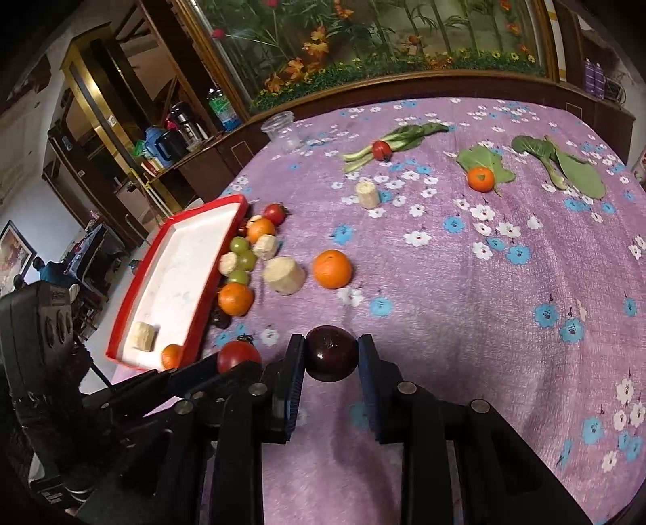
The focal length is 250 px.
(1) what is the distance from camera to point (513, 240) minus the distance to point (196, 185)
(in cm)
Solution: -131.0 cm
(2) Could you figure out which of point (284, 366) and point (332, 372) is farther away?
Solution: point (332, 372)
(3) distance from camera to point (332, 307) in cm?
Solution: 22.2 cm
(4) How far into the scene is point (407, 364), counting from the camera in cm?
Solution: 16.9 cm
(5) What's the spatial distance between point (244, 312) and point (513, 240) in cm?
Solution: 28.3 cm
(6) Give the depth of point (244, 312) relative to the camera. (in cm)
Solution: 24.8 cm
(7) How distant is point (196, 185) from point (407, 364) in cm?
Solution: 181.8 cm
